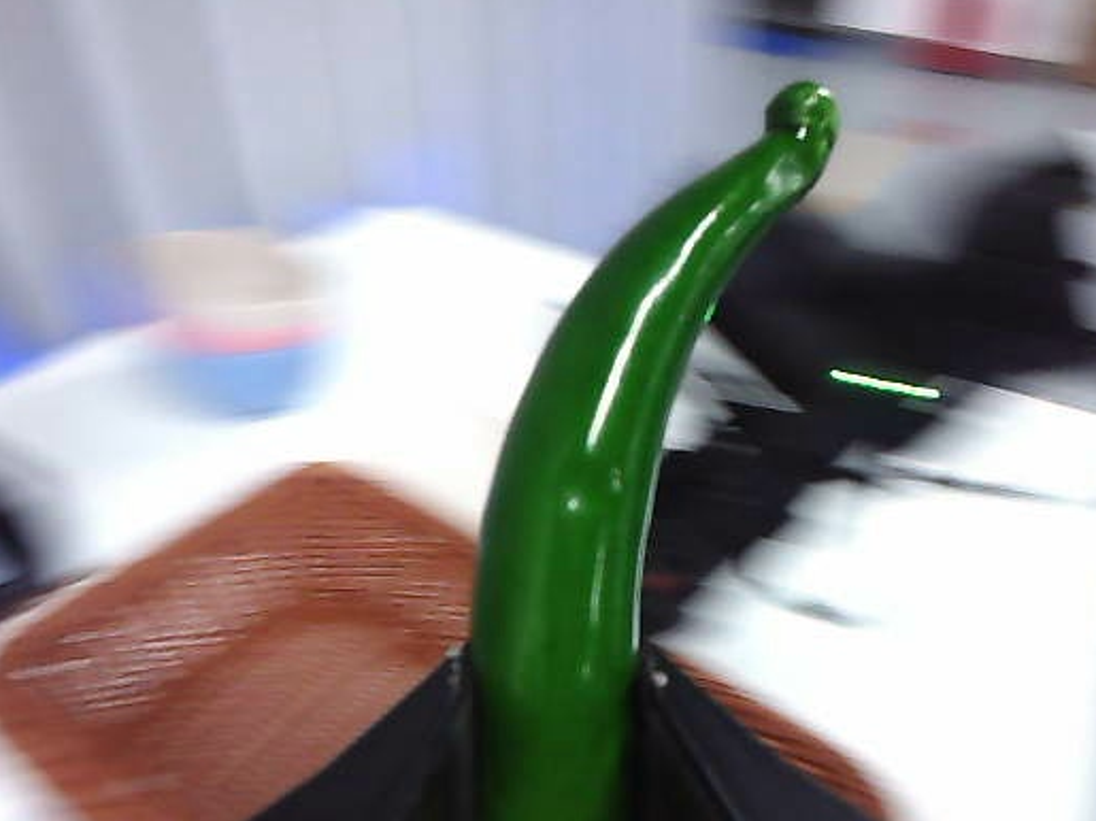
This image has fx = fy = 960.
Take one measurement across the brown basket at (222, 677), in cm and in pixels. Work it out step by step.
Actual span ~ 22.1 cm
Opposite edges: (51, 781), (439, 523)
Apparent span = sqrt((439 - 51)**2 + (781 - 523)**2) = 466 px
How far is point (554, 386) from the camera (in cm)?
12.3
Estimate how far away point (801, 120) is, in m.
0.141
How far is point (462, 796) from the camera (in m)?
0.114
